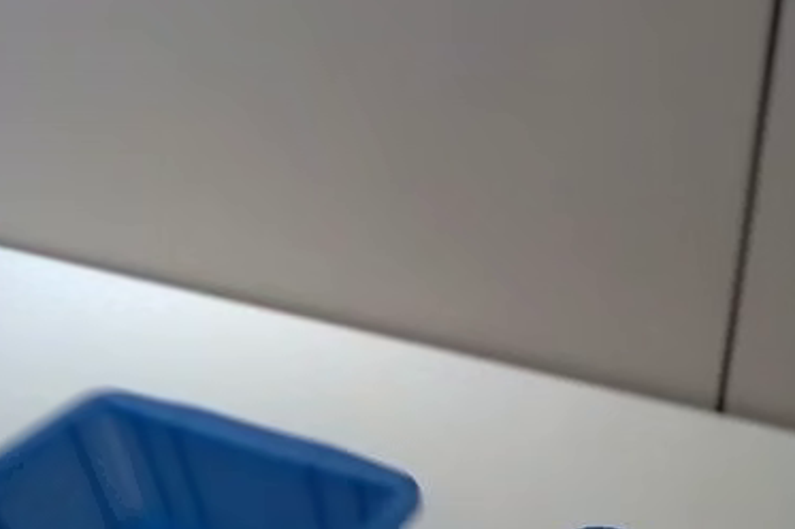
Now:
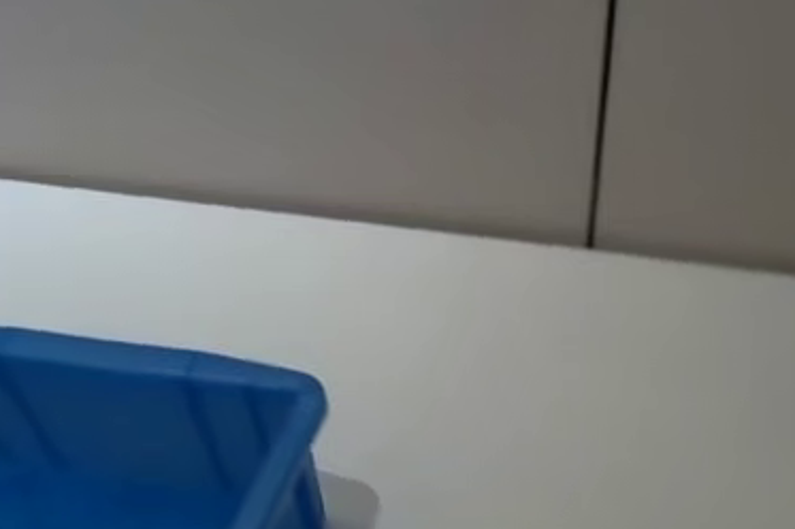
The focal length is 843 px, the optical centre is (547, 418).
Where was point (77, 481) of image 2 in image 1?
out of view
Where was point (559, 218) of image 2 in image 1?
[691, 382]
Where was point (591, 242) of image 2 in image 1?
[721, 406]
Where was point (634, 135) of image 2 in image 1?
[764, 310]
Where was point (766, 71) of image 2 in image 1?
out of view
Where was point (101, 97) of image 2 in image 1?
[319, 242]
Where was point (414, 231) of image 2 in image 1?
[555, 378]
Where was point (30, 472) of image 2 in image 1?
out of view
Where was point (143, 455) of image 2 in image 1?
out of view
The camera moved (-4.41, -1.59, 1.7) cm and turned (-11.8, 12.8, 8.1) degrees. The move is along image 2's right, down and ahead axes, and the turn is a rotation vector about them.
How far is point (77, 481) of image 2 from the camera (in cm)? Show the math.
Match in image 1: out of view, so can't triangulate
Estimated depth ≈ 34.4 cm
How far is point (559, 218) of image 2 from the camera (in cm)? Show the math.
Match in image 1: (691, 382)
Lens distortion: small
Without the rotation = (691, 382) rotated by (11.8, -12.8, -8.1) degrees = (484, 198)
Shift in x = 484 - 559 = -75 px
Pixels from centre = 484 - 547 = -63 px
Depth = (focal length × move right - pixels from centre × move ahead) / shift = (843 × (-4.41) - (-63) × 1.7) / (-75) = (-3717.63 - (-107.1)) / (-75) = -3610.53 / (-75) = 48.1 cm
